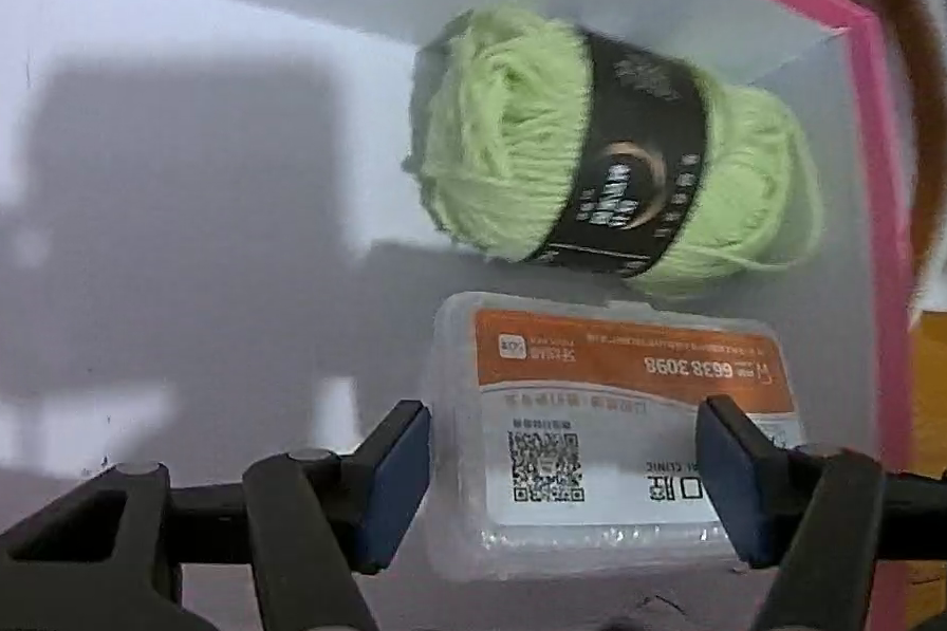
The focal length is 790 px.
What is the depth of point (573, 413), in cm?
15.4
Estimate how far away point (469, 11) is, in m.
0.24
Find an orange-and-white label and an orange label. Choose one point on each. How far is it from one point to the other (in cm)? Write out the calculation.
Orange-and-white label: pixel (589, 410), depth: about 15.5 cm
Orange label: pixel (642, 357), depth: about 16.6 cm
Gap in the image plane: about 1.5 cm
Depth gap = 16.6 - 15.5 = 1.1 cm
Straight-line distance = sqrt(gap in the image plane^2 + depth gap^2) = sqrt(1.5^2 + 1.1^2) = 1.9 cm
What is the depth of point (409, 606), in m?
0.22
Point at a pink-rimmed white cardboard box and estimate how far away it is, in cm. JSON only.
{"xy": [60, 186], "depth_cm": 20.3}
